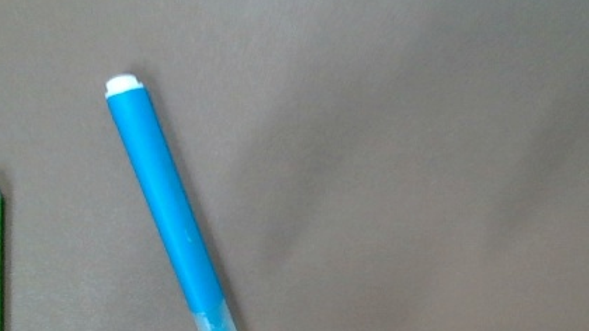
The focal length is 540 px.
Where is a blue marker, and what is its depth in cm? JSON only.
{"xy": [175, 227], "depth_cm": 21.1}
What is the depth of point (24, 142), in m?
0.214
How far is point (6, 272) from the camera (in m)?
0.224
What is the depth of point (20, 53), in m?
0.208
